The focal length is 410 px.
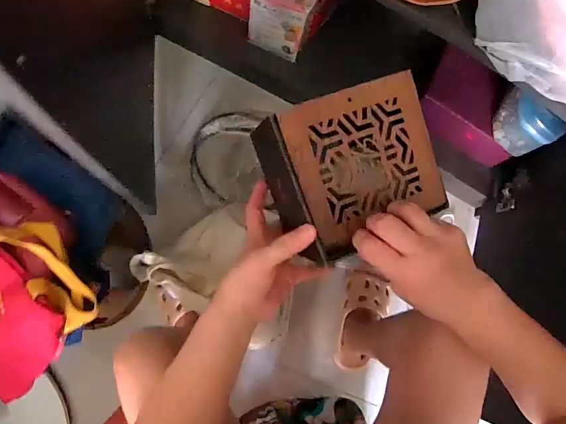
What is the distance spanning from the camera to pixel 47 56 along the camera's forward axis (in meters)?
1.105

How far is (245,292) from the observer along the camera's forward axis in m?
0.339

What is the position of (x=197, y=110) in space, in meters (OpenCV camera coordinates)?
(-0.191, -0.223, 0.870)

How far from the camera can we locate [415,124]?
0.346m

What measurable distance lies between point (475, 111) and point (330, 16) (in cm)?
38.9

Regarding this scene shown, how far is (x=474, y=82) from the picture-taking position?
29.49 inches

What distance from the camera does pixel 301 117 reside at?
32.9cm

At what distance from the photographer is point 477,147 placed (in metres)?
0.844

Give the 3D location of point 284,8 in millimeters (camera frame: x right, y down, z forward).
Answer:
(3, -376, 690)

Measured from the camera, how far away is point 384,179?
1.156 feet

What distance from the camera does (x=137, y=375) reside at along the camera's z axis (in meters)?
0.352

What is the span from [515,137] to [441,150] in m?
0.171

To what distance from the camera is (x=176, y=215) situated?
0.828 metres

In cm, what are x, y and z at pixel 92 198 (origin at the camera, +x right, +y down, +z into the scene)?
(-26.9, -1.3, 53.3)
